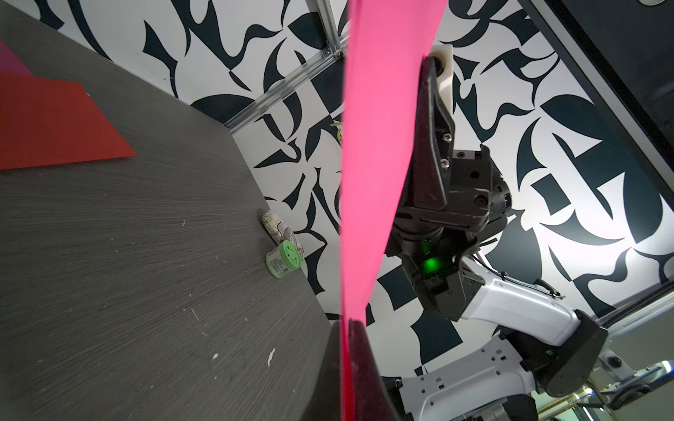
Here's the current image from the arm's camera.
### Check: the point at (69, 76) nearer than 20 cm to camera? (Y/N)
N

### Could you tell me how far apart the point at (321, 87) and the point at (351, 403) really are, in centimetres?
approximately 81.9 cm

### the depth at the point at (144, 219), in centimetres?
approximately 31.6 cm

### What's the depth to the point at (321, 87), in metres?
approximately 0.774 m

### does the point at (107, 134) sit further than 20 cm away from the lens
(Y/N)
Y

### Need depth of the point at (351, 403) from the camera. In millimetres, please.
approximately 67 mm

